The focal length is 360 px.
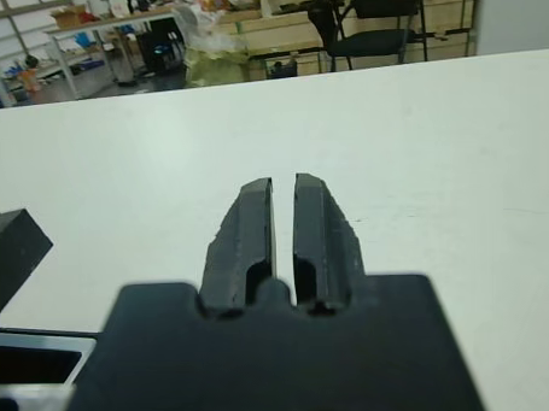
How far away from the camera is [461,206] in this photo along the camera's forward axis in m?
0.258

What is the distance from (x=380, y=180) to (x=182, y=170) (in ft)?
0.671

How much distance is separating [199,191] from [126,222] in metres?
0.070

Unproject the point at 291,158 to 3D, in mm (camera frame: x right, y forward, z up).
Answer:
(17, 366, 48)

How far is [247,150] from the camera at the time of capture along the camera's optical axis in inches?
15.69

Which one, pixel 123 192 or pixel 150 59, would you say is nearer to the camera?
pixel 123 192

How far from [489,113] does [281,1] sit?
2862mm

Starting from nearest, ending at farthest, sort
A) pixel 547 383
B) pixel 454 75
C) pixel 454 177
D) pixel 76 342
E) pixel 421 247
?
1. pixel 547 383
2. pixel 76 342
3. pixel 421 247
4. pixel 454 177
5. pixel 454 75

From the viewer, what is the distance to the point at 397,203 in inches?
10.81

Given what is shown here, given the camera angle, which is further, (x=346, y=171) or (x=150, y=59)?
(x=150, y=59)

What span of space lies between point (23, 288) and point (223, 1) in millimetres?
3173

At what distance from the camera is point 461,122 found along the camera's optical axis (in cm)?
36.6

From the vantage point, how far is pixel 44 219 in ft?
1.135

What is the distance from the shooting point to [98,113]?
633mm

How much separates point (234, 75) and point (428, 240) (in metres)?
2.593

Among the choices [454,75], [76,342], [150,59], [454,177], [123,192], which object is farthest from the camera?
[150,59]

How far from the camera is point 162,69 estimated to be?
157.09 inches

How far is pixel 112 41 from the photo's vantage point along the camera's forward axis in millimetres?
4025

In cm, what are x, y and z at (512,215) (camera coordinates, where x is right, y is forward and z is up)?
(16.3, 24.1, -0.7)

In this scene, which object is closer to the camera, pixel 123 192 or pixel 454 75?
pixel 123 192

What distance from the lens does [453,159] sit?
312 millimetres

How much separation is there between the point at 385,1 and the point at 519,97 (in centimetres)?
211.8

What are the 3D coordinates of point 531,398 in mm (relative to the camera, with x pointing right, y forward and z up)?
(109, 150, -82)
